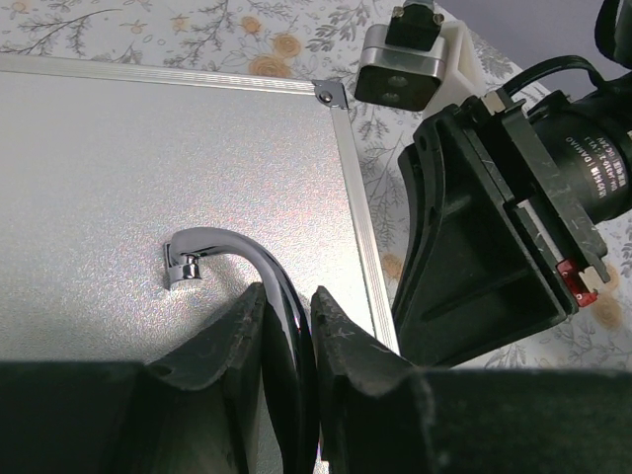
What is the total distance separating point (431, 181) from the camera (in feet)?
0.62

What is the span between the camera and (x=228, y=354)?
84 mm

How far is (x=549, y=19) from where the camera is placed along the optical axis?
0.52 m

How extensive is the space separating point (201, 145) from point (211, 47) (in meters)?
0.26

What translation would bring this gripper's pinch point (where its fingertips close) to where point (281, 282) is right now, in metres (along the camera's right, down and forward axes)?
(-0.001, -0.006, -0.018)

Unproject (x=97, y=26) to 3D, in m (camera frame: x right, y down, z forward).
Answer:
(-0.186, -0.180, 0.351)

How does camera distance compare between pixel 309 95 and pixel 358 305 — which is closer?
pixel 358 305

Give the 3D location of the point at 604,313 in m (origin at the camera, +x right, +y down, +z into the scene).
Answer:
(0.291, 0.077, 0.439)

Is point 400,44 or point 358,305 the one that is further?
point 400,44

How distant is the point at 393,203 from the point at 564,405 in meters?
0.37

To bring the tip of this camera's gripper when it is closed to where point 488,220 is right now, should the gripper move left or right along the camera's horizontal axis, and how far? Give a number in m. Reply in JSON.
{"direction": "right", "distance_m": 0.083}

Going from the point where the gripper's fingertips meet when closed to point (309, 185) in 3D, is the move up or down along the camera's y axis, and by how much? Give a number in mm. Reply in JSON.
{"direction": "up", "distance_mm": 42}

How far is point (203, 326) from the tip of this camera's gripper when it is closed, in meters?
0.03

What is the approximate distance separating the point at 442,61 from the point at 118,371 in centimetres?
21.0

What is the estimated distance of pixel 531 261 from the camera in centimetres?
17.6

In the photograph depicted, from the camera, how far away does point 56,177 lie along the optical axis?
0.15 m

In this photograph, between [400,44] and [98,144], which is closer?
[98,144]

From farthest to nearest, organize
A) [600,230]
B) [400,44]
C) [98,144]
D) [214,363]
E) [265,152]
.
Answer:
[600,230] > [400,44] > [265,152] > [98,144] > [214,363]

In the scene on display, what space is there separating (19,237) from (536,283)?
19.7 cm

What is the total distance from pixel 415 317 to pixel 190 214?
10.6cm

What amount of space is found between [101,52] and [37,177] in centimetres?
25.1

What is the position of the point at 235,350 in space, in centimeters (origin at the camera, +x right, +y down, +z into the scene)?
(-1.7, 2.4, 8.7)

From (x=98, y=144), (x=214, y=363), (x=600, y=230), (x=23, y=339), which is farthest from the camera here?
(x=600, y=230)

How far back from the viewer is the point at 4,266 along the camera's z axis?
13.3 centimetres

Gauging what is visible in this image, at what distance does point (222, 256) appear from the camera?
156 millimetres

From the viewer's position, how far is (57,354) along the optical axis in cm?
13.0

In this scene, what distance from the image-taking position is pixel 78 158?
0.497 ft
